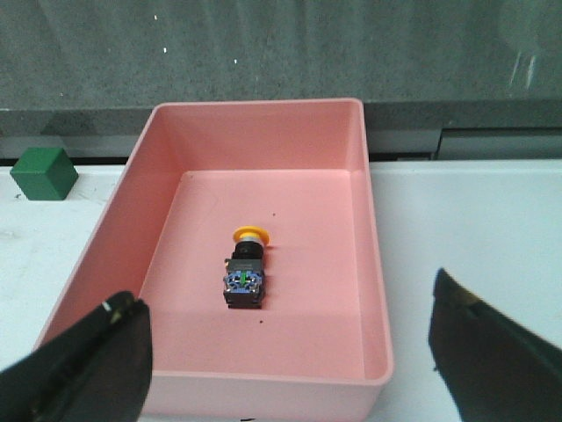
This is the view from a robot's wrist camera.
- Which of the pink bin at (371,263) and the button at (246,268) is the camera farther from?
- The button lies farther out.
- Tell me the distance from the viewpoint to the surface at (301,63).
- Estimated at 22.2 in.
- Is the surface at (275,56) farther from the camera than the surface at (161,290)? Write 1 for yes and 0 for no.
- 1
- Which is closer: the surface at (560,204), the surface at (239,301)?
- The surface at (239,301), it seems.
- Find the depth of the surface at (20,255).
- Its depth is about 19.3 in.
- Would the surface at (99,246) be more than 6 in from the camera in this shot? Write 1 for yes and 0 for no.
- 1
